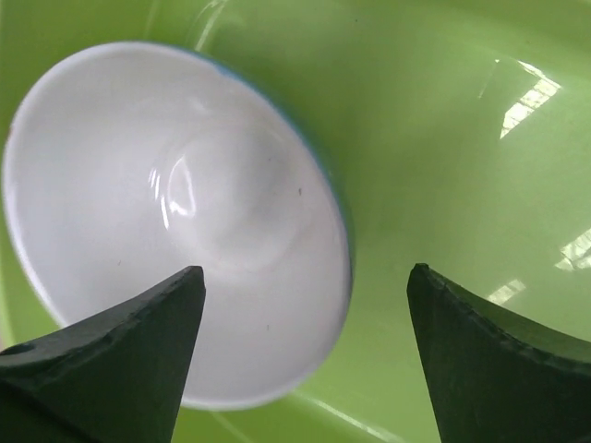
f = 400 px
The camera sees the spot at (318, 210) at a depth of 0.20 m.
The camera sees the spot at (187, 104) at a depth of 0.18 m.
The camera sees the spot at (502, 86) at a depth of 0.17 m.
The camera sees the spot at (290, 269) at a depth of 0.21 m.
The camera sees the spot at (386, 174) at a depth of 0.20 m.
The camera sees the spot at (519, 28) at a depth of 0.15 m.
